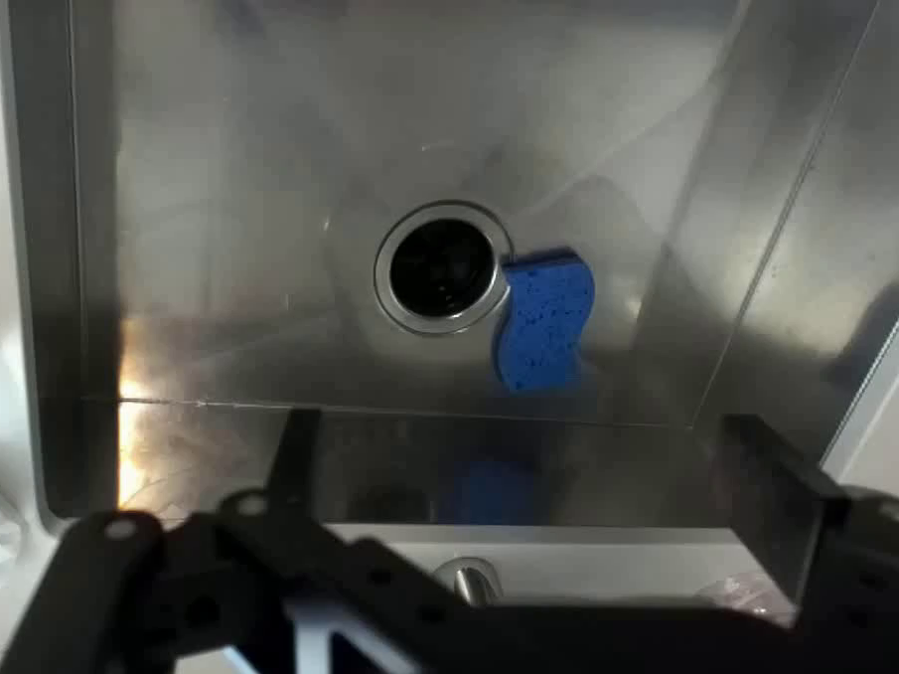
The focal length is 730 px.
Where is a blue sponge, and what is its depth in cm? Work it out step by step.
Position in the image: (553, 284)
Endpoints: (506, 319), (583, 327)
Size in the image = √((583 - 506)² + (327 - 319)²) = 77 px
Real size ≈ 6.3 cm
Depth = focal length · real size / size in the image = 730 · 6.3 / 77 = 59.7 cm
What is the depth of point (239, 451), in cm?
55.4
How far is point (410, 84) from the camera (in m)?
0.468
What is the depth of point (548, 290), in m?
0.562
